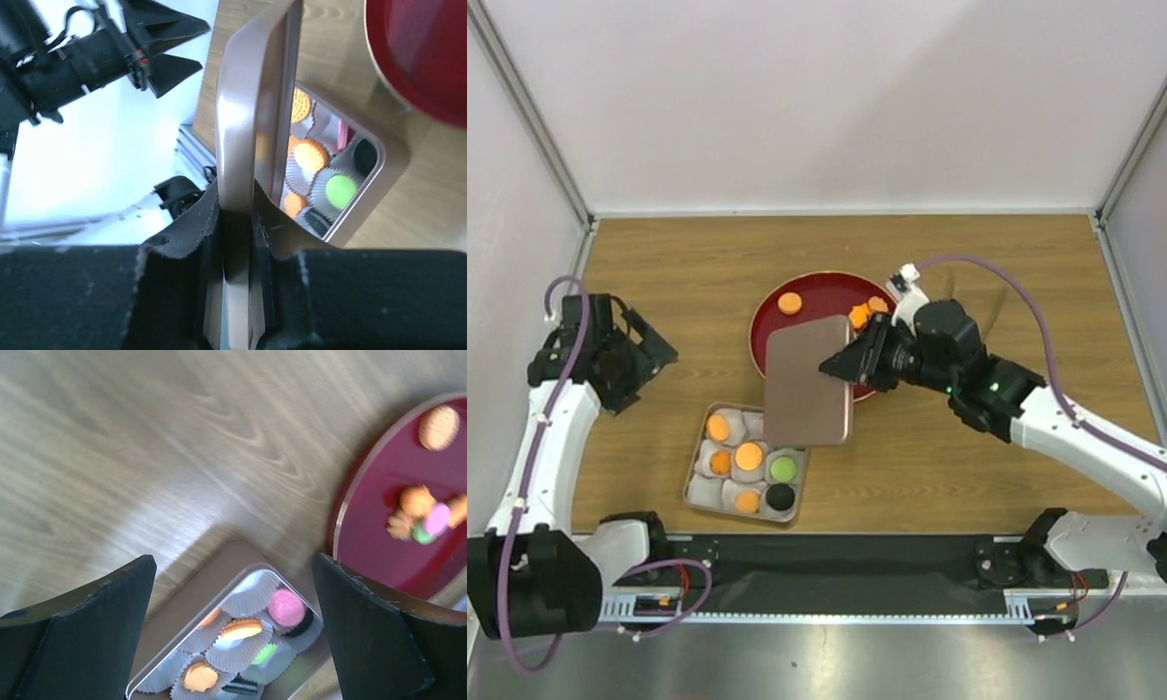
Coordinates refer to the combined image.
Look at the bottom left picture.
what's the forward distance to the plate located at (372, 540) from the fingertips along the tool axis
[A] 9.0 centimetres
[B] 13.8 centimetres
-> B
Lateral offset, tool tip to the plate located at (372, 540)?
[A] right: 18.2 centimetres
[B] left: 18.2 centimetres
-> A
